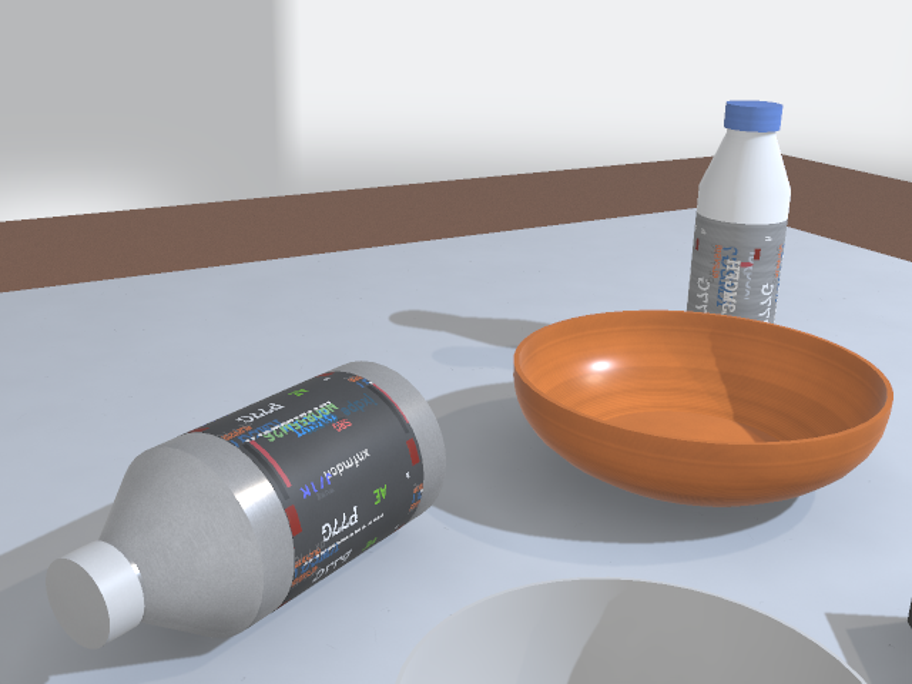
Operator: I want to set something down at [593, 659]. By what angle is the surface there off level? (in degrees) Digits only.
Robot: 80
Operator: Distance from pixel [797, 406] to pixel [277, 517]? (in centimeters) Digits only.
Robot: 29.4
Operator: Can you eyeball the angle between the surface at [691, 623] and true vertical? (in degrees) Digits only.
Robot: 3
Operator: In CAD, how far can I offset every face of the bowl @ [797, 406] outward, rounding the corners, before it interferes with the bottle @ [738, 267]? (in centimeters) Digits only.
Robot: 3.6
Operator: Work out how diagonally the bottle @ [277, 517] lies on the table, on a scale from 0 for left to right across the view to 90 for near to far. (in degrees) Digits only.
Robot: 56
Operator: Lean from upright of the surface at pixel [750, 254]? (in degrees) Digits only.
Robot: 0
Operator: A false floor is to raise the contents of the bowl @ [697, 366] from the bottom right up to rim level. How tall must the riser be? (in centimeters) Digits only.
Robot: 4.3
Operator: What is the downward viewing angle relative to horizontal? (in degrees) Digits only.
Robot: 20
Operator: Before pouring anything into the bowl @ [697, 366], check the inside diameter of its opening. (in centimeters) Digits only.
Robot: 16.3
